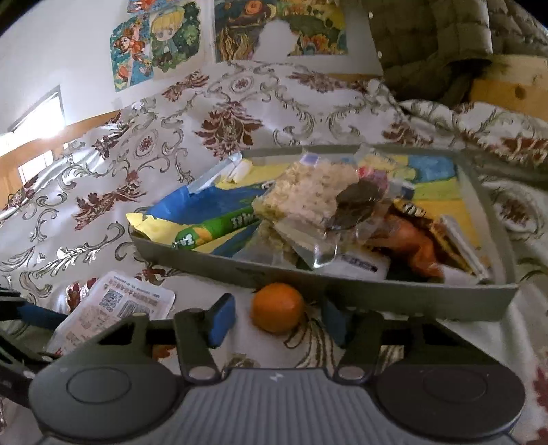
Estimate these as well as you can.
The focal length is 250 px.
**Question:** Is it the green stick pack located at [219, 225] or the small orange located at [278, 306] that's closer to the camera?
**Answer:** the small orange

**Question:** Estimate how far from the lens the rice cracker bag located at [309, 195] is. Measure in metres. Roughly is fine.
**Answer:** about 0.20 metres

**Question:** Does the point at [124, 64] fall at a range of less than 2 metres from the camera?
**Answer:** yes

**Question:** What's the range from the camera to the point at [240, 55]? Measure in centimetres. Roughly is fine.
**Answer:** about 82 centimetres

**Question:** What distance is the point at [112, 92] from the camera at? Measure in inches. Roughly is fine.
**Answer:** about 36 inches

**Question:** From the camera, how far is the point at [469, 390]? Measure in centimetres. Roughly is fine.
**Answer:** about 4 centimetres

